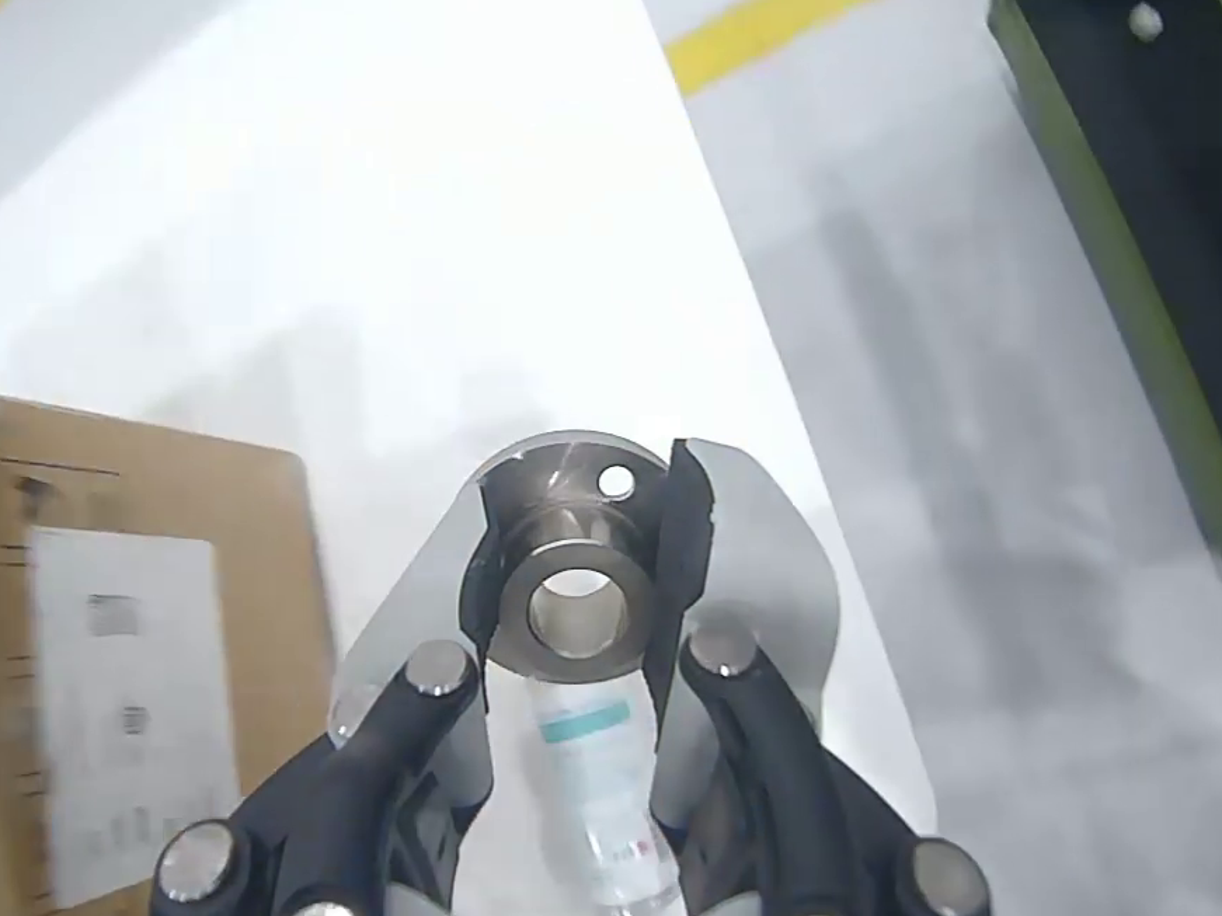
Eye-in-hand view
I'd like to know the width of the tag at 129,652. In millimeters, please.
71 mm
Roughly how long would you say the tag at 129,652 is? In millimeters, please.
127 mm
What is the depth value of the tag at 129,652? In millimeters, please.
253 mm
